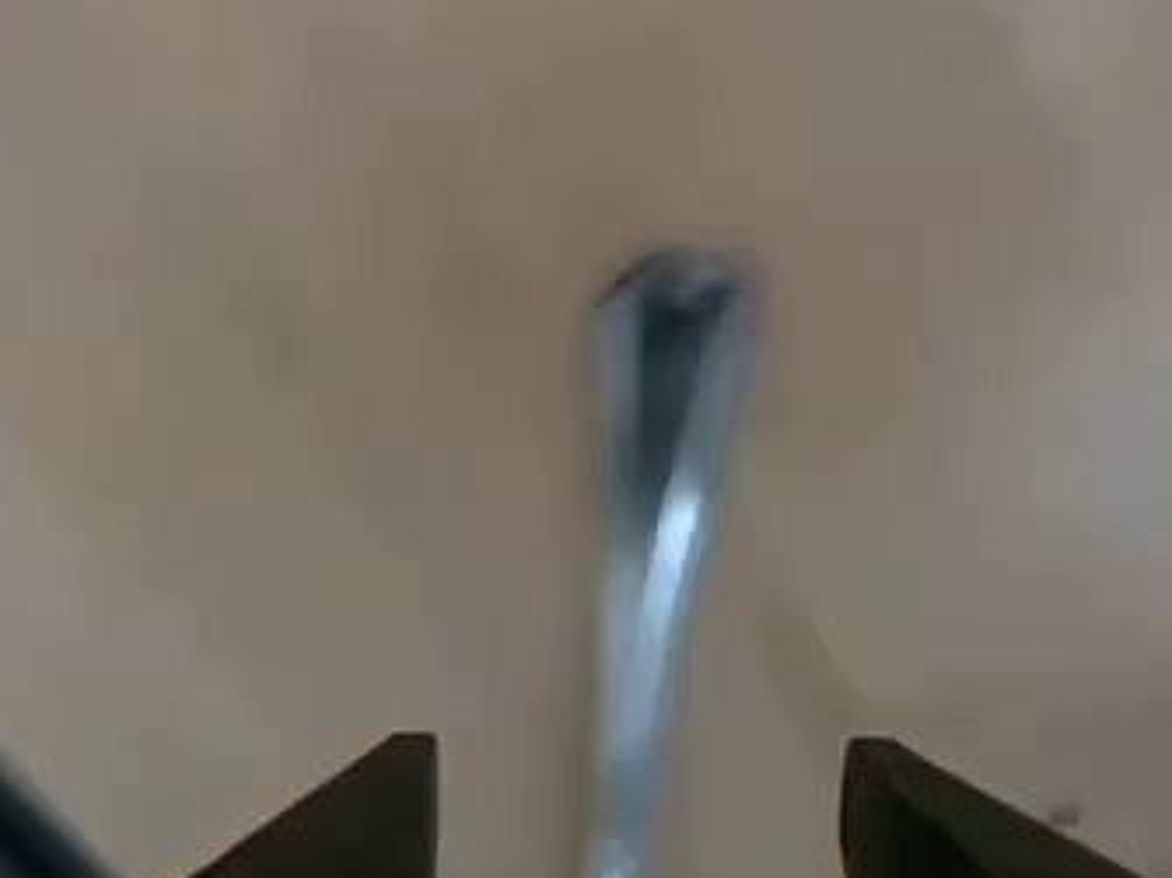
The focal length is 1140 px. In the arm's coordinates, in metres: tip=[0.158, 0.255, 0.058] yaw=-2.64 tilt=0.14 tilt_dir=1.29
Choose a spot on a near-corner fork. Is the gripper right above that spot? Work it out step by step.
Near-corner fork: at (620, 683)
Spot straight below the gripper: (647, 527)
Offset right in the image: about -0.003 m
Offset up in the image: about -0.026 m
Image right, in the arm's axes = (cos(yaw), sin(yaw)) = (cos(-2.64), sin(-2.64)) = (-0.877, -0.481)
Image up, in the arm's axes = (-sin(yaw), cos(yaw)) = (0.481, -0.877)
Move = offset right * image right + offset up * image up = -0.003 * (-0.877, -0.481) + (-0.026) * (0.481, -0.877) = (-0.010, 0.024) m
Target = tip + move = (0.158, 0.255) + (-0.010, 0.024) = (0.148, 0.279) m
Length of the move = sqrt((-0.010)^2 + 0.024^2) = 0.026 m
Lined up (within 0.02 m)? 0.026 >= 0.02, so no
